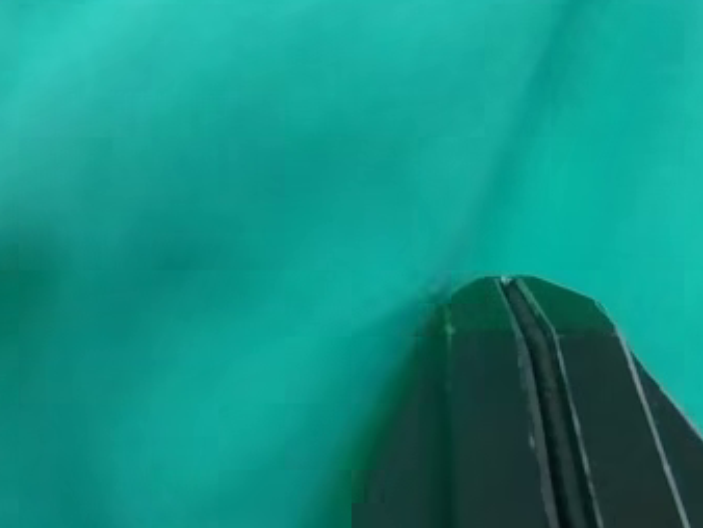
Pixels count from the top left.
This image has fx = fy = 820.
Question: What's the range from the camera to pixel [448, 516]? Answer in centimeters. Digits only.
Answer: 6.1

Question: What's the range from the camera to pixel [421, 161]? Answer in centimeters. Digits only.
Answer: 9.3

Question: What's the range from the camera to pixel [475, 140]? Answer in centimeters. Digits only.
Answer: 9.5

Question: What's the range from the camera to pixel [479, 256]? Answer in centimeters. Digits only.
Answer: 9.3

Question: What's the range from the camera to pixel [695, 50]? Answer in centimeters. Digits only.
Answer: 10.3

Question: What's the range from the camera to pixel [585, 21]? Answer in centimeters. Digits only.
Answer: 10.1

